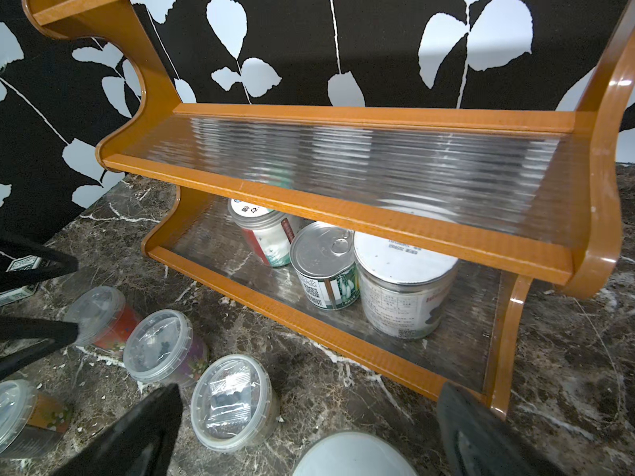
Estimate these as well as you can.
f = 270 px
Is the separation between point (x=387, y=402) and the camera under 10 centimetres?
No

Tell me how far into the scene point (x=45, y=300) sits, measured from the camera. (Unit: cm) A rough figure will do. Don't use digits.
Forty-three centimetres

Roughly how far is point (x=39, y=128) from point (x=89, y=433) in the actual scene (cm)? A rough figure will do. Don't use digits.
Sixty centimetres

